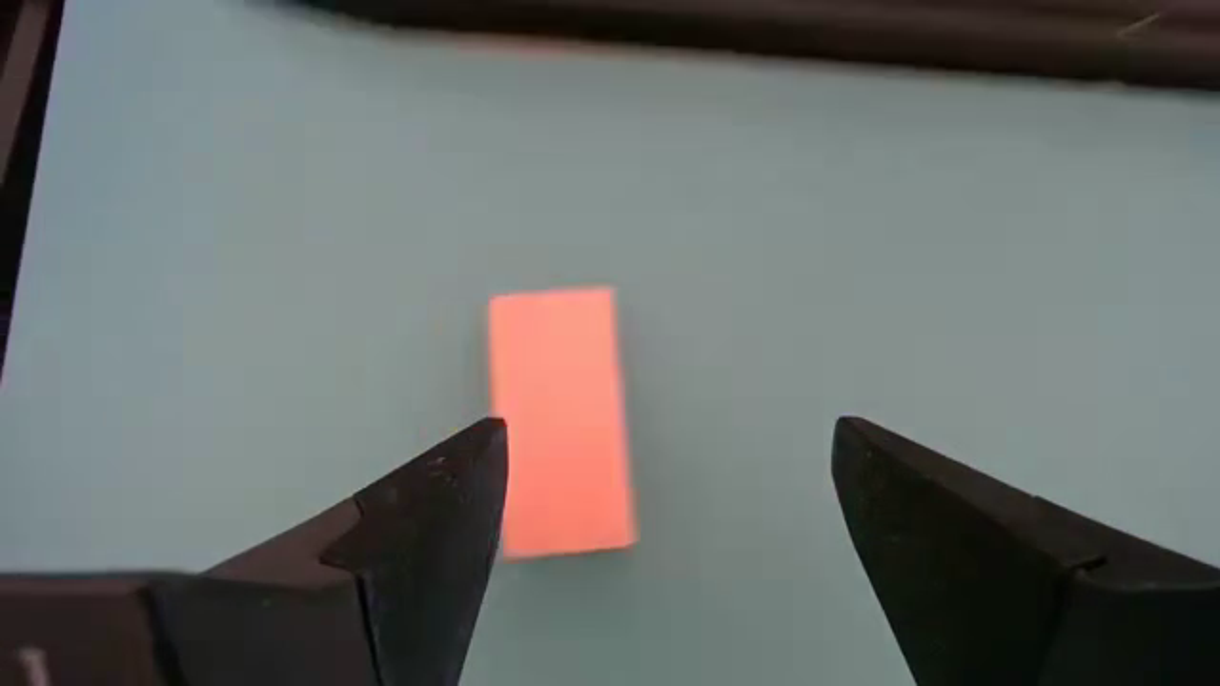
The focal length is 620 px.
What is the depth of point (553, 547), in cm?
12.9
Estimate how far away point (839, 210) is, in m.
0.172
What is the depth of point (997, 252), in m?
0.176
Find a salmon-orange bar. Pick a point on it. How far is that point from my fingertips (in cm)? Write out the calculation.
Where the fingertips would meet: at (672, 456), depth ~ 11.0 cm
Salmon-orange bar: at (559, 420), depth ~ 13.7 cm
Ahead = object depth - fingertip depth = 13.7 - 11.0 = 2.7 cm
Right of the fingertips ~ -2.2 cm
Down from the fingertips ~ -0.3 cm
Distance = sqrt(ahead**2 + right**2 + down**2) = sqrt(2.7**2 + (-2.2)**2 + (-0.3)**2) = 3.5 cm
